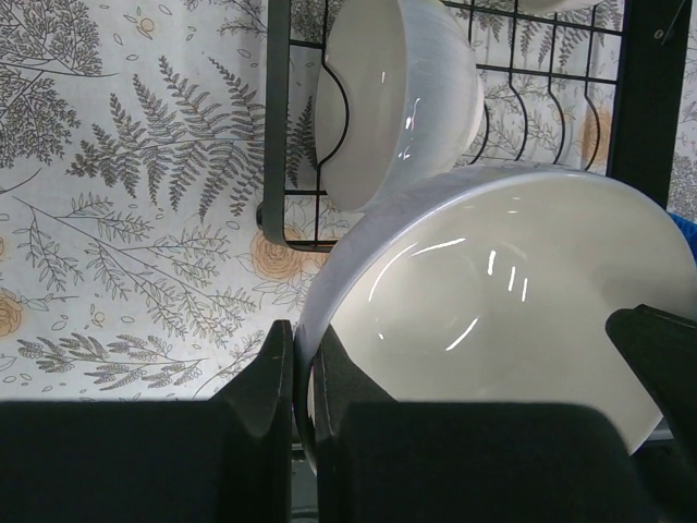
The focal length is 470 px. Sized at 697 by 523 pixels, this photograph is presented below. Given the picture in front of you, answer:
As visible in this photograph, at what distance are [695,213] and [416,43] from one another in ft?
1.319

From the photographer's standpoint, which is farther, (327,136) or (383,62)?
(327,136)

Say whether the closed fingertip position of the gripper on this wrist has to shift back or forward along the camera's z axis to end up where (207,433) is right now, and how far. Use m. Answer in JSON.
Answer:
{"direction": "back", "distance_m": 0.116}

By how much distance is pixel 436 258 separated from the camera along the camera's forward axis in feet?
0.560

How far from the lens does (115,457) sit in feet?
0.101

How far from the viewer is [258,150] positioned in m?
0.304

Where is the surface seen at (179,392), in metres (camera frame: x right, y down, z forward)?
(-0.114, 0.088, 0.304)

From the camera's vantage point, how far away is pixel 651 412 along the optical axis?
151 millimetres

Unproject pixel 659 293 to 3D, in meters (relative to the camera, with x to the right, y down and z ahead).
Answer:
(0.092, 0.010, 0.144)

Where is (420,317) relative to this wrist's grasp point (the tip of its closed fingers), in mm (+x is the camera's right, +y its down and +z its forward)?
(40, 1, 30)

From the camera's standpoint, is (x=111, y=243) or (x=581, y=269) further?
(x=111, y=243)

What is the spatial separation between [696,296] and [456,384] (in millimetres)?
82

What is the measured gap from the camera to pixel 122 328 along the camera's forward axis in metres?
0.286

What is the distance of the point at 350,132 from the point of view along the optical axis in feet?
0.962

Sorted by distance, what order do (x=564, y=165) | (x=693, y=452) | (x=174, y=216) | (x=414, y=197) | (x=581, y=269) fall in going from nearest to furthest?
(x=414, y=197) → (x=693, y=452) → (x=581, y=269) → (x=174, y=216) → (x=564, y=165)

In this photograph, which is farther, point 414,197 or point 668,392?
point 668,392

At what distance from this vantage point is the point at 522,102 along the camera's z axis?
0.373 m

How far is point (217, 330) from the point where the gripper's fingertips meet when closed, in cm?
17.9

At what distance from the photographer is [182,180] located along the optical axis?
28.9 centimetres

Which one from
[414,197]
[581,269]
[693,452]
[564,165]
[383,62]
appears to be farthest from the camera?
[564,165]

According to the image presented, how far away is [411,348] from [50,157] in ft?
0.762

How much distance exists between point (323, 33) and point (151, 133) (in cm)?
12.9

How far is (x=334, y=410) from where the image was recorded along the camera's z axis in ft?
0.255

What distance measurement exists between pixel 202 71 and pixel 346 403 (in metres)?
0.265

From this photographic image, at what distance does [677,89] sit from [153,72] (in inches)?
13.83

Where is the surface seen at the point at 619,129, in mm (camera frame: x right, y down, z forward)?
(210, -103, 379)

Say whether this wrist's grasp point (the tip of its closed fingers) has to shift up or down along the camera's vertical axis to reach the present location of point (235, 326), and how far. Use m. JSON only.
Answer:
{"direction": "down", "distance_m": 0.024}
